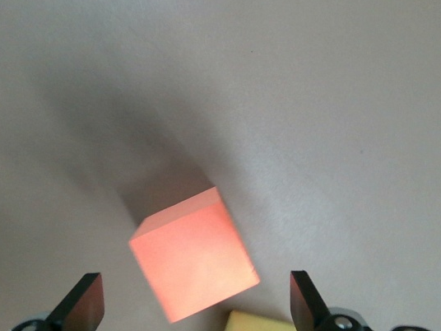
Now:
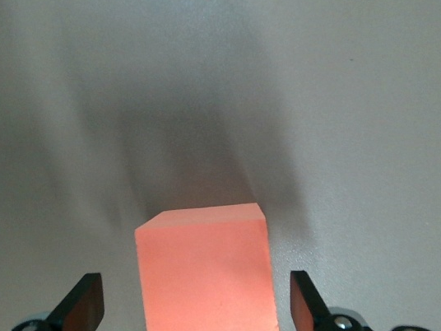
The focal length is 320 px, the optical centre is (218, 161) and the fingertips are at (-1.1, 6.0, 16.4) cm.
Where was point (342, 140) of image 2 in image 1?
[264, 116]
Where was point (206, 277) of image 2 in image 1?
[192, 255]
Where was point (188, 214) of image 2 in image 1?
[166, 214]
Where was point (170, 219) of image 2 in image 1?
[153, 223]
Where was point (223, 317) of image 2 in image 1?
[214, 278]
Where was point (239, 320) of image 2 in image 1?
[225, 277]
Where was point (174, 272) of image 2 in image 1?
[168, 261]
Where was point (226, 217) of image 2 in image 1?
[194, 208]
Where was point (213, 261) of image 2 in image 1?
[193, 242]
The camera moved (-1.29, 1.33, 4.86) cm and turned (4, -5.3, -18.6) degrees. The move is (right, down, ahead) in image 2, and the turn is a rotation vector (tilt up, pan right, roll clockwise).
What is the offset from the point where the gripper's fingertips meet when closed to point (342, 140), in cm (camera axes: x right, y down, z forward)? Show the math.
Same point in image 1: (264, 116)
Lens distortion: small
Corrected for the turn = (264, 116) rotated by (-4, 5.3, 18.6) degrees = (302, 160)
Disparity in x = 302 - 342 = -40 px
Pixels from centre = 302 - 218 = 84 px
Depth = (focal length * move right - pixels from centre * move ahead) / disparity = (320 * (-1.29) - 84 * 4.86) / (-40) = (-412.8 - 408.24) / (-40) = -821.04 / (-40) = 20.5 cm
Right of the camera = (x - centre x) * depth / focal length = (342 - 218) * 20.5 / 320 = 7.9 cm
Down from the camera = (y - centre y) * depth / focal length = (140 - 161) * 20.5 / 320 = -1.3 cm
Offset = (right, down, depth) - fingertips = (7.9, -1.3, 20.5) - (-1.1, 6.0, 16.4) = (9.0, -7.3, 4.1) cm
Would closing now pinch that exact spot? no
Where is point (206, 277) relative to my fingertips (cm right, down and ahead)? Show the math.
Same point in image 1: (192, 255)
Lens distortion: small
Corrected for the turn = (192, 255) rotated by (-4, 5.3, 18.6) degrees = (188, 270)
Disparity in x = 188 - 206 = -18 px
Pixels from centre = 188 - 218 = -30 px
Depth = (focal length * move right - pixels from centre * move ahead) / disparity = (320 * (-1.29) - (-30) * 4.86) / (-18) = (-412.8 - (-145.8)) / (-18) = -267 / (-18) = 14.8 cm
Right of the camera = (x - centre x) * depth / focal length = (206 - 218) * 14.8 / 320 = -0.6 cm
Down from the camera = (y - centre y) * depth / focal length = (277 - 161) * 14.8 / 320 = 5.4 cm
Offset = (right, down, depth) - fingertips = (-0.6, 5.4, 14.8) - (-1.1, 6.0, 16.4) = (0.5, -0.6, -1.6) cm
Would closing now pinch that exact spot? yes
